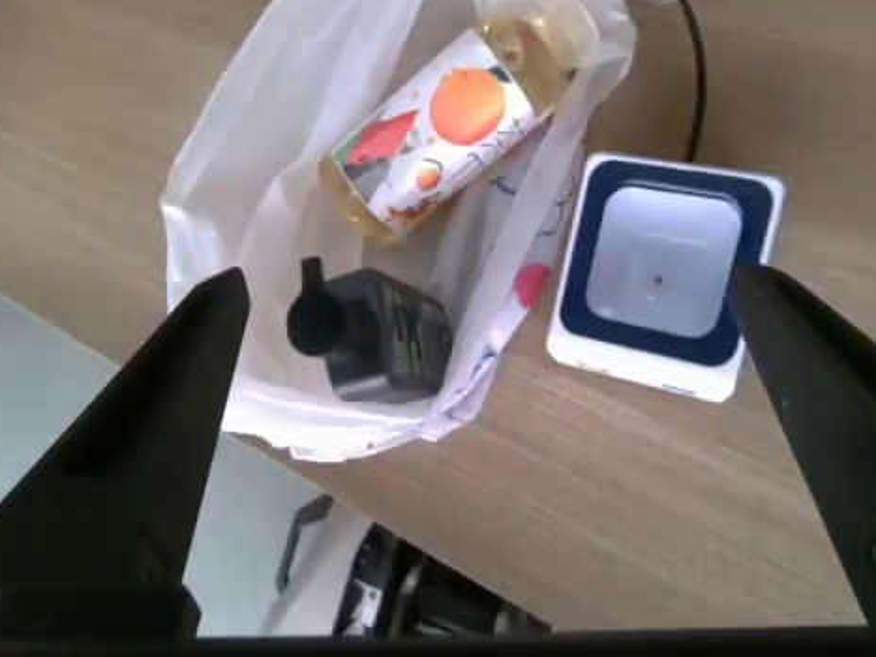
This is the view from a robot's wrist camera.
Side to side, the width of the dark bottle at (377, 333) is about 6.4 cm.
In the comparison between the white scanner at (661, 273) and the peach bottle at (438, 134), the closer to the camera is the white scanner.
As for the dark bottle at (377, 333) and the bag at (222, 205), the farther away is the bag.
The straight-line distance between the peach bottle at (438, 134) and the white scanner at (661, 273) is 14.2 cm.
